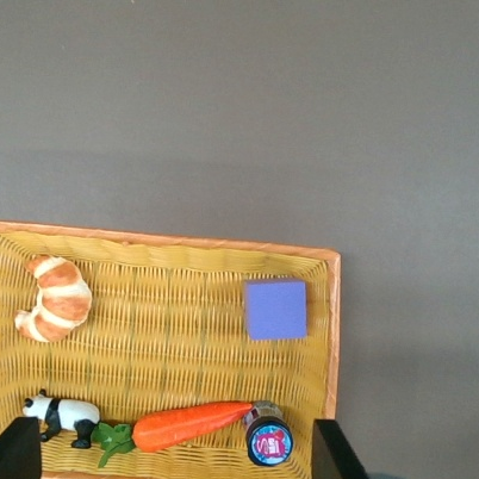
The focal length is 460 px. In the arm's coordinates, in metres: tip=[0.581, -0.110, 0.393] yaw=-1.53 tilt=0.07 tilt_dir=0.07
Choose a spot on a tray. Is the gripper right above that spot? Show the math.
Tray: pixel (166, 327)
Where the gripper would land: (198, 317)
Error right in the picture ≈ -0.038 m
Error up in the picture ≈ -0.010 m
Picture right, in the arm's axes = (cos(yaw), sin(yaw)) = (cos(-1.53), sin(-1.53)) = (0.041, -0.999)
Picture up, in the arm's axes = (-sin(yaw), cos(yaw)) = (0.999, 0.041)
Move = error right × picture right + error up × picture up = -0.038 × (0.041, -0.999) + (-0.010) × (0.999, 0.041) = (-0.012, 0.038) m
Goal = tip + move = (0.581, -0.110) + (-0.012, 0.038) = (0.569, -0.072) m
Length of the move = √((-0.012)² + 0.038²) = 0.040 m
Lined up (within 0.02 m)? 0.040 ≥ 0.02, so no
